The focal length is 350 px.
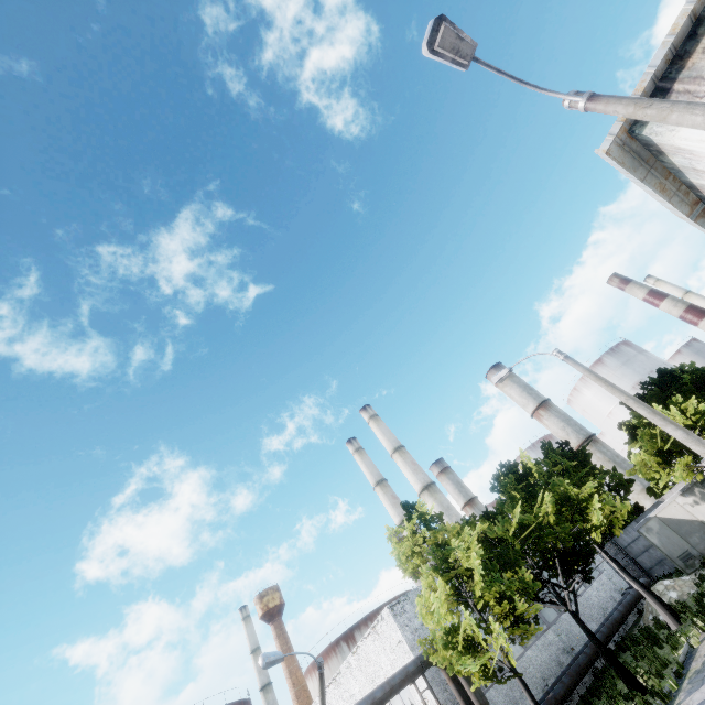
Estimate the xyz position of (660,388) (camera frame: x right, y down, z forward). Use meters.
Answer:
(24.13, 2.81, 27.62)

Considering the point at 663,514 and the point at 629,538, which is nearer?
the point at 663,514

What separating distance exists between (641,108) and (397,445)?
45.1 meters

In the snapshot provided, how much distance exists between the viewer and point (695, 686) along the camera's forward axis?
11.4 m

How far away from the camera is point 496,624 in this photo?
1321 centimetres

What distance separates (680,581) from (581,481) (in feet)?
27.2

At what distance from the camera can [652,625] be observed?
18.4 metres

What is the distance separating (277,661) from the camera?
1291 centimetres

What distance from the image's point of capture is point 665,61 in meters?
8.14

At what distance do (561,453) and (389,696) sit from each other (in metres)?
15.8

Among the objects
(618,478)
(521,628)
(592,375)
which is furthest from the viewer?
(618,478)

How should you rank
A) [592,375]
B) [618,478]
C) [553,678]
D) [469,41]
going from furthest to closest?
1. [618,478]
2. [553,678]
3. [592,375]
4. [469,41]

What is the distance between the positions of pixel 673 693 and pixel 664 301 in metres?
87.4

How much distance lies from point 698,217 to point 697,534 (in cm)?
2011

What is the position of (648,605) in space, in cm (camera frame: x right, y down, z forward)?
(1758, 1503, 2095)

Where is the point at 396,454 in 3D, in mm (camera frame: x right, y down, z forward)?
(5759, 13487, 46656)

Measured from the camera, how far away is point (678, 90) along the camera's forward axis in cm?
815

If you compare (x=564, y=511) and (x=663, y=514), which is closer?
(x=564, y=511)

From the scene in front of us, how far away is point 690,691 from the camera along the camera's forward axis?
1147cm

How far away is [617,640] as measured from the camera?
20453mm

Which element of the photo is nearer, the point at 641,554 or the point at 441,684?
the point at 441,684

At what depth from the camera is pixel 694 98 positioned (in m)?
7.94

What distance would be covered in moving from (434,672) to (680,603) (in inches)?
522
